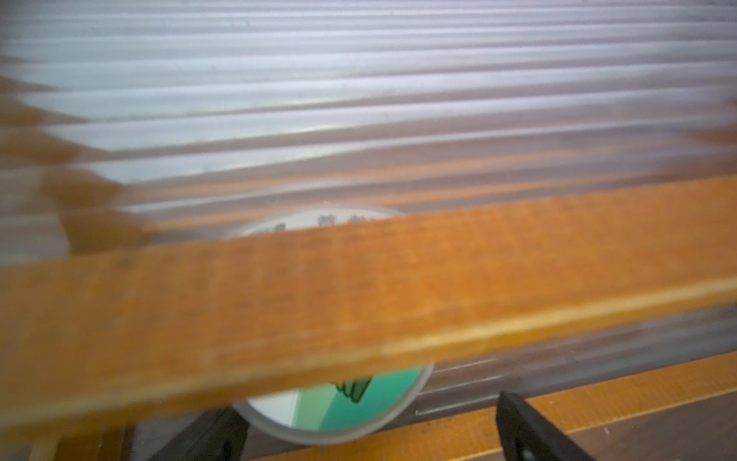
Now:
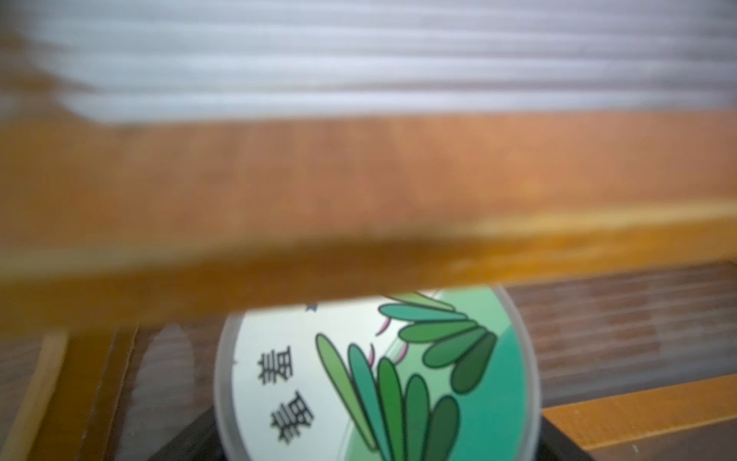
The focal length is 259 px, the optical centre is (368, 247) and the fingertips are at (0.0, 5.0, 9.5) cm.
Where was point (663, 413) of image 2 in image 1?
[630, 399]
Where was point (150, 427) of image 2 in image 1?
[160, 433]
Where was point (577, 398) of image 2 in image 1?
[553, 388]
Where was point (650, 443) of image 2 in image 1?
[618, 426]
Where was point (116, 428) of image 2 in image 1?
[129, 436]
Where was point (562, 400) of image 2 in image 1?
[540, 391]
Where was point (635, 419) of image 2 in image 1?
[604, 406]
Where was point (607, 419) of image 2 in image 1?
[578, 408]
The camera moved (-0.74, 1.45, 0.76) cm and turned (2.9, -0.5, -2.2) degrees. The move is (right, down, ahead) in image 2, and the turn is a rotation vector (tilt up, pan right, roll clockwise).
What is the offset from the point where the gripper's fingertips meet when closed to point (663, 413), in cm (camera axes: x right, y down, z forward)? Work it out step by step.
Match in image 1: (630, 399)
Lens distortion: small
With the camera's turn undone = (630, 399) rotated by (-2.9, 0.5, 2.2) degrees = (637, 429)
Shift in x = 637 - 663 = -26 px
Pixels from centre = 637 - 368 = 269 px
Depth = (focal length * move right - pixels from centre * move ahead) / shift = (259 * (-0.74) - 269 * 0.76) / (-26) = (-191.66 - 204.44) / (-26) = -396.1 / (-26) = 15.2 cm
Right of the camera: about 17.4 cm
Down from the camera: about 9.0 cm
Offset = (right, down, depth) - fingertips = (17.4, 9.0, 15.2) - (0.0, 5.0, 9.5) = (17.4, 4.0, 5.7) cm
Is that point where the fingertips would close? no
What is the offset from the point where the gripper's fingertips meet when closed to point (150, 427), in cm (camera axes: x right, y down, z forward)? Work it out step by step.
Match in image 1: (160, 433)
Lens distortion: small, but non-square pixels can throw off triangulation
Depth: about 14.0 cm
Right of the camera: about -11.8 cm
Down from the camera: about 9.0 cm
Offset = (right, down, depth) - fingertips = (-11.8, 9.0, 14.0) - (0.0, 5.0, 9.5) = (-11.8, 4.0, 4.5) cm
Is that point where the fingertips would close? no
